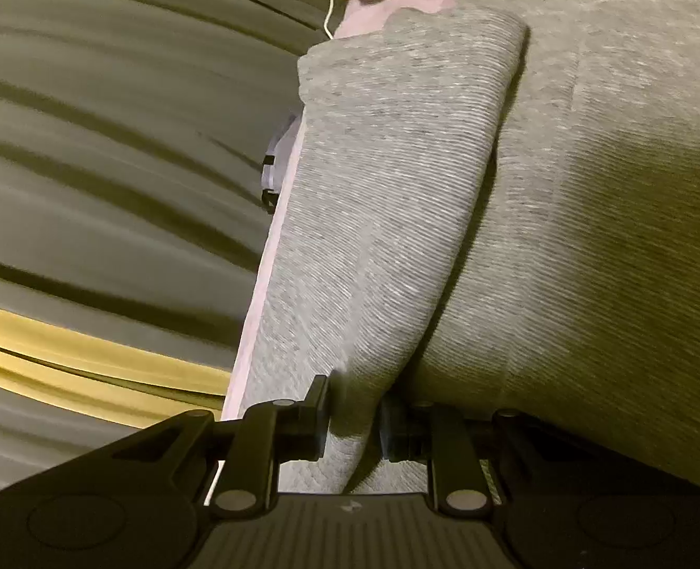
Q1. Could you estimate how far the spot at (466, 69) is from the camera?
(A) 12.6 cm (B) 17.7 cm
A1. A

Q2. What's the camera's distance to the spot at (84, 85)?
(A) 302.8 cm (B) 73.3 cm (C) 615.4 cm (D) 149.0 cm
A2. B

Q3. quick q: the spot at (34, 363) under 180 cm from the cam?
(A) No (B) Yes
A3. B

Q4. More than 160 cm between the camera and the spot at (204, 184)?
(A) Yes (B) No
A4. B

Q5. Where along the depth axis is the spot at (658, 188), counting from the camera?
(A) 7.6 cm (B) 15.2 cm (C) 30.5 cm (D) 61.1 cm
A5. A

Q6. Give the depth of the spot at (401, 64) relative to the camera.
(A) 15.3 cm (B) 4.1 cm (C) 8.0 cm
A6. A

